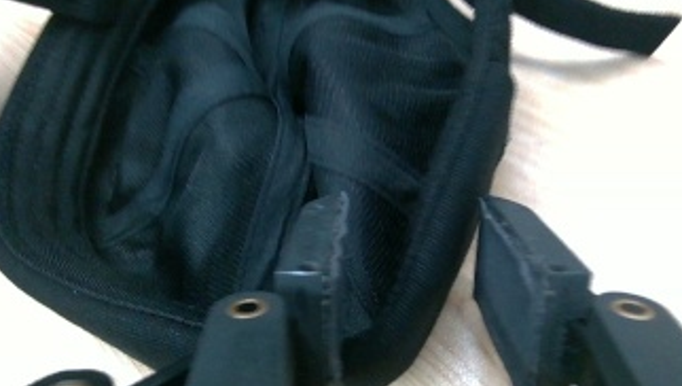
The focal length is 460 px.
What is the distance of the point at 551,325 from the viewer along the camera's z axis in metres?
0.07

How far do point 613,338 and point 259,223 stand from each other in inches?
4.05

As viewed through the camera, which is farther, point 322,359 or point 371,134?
point 371,134

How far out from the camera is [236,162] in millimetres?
151

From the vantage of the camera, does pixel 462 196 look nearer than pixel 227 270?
Yes

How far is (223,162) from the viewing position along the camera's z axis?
0.498 feet

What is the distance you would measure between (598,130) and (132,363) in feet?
0.55

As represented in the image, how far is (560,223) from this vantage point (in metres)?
0.14

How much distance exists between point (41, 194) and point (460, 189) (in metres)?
0.15

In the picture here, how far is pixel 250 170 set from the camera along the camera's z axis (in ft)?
0.49

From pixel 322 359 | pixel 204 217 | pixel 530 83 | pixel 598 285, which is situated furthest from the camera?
pixel 530 83

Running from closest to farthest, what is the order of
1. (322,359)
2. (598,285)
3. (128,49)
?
(322,359) → (598,285) → (128,49)

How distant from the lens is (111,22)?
0.631 feet

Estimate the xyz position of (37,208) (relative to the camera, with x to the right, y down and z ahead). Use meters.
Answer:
(-0.106, 0.006, 0.169)

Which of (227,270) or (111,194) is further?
(111,194)

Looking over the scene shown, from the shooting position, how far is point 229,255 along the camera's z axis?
13.8 centimetres

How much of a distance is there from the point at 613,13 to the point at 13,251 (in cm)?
21.0

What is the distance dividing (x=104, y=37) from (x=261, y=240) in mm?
118

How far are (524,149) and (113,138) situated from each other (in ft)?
0.51

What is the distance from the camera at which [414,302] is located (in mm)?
92

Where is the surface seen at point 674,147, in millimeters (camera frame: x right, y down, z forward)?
(105, -14, 137)

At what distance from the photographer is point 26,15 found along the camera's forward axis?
30.2cm

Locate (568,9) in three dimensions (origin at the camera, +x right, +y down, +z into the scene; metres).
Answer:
(0.077, -0.062, 0.151)
